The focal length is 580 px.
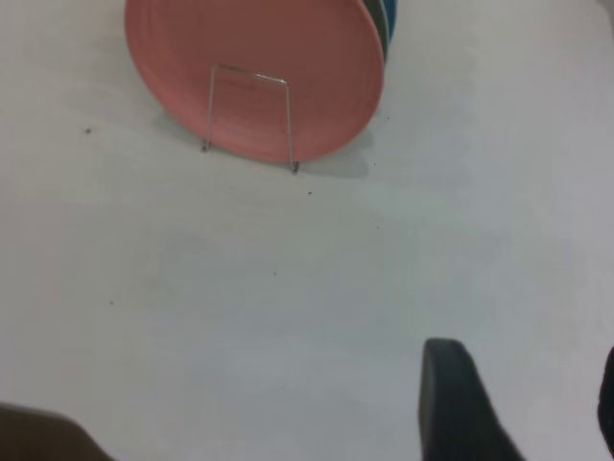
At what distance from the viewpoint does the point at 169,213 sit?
49.2cm

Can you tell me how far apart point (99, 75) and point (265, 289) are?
27.3cm

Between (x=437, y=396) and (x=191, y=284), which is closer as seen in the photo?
(x=437, y=396)

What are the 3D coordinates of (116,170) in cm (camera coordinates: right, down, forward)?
(-16.1, -5.6, 50.9)

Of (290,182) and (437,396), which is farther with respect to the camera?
(290,182)

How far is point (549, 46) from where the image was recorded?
65.0 centimetres

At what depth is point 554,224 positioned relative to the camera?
0.527m

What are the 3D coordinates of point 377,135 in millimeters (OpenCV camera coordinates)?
(72, -95, 560)

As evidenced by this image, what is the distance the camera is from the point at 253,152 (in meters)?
0.530

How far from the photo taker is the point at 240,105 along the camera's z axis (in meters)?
0.524

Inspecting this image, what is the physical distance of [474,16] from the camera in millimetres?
663

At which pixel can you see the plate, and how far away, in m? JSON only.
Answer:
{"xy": [259, 38], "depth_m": 0.486}

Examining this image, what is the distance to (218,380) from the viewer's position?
0.425 meters

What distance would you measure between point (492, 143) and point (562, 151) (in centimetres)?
6.9

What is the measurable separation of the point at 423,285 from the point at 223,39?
0.869ft

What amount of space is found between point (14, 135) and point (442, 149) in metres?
0.388

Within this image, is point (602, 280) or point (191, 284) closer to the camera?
point (191, 284)

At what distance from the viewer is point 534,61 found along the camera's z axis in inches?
24.97
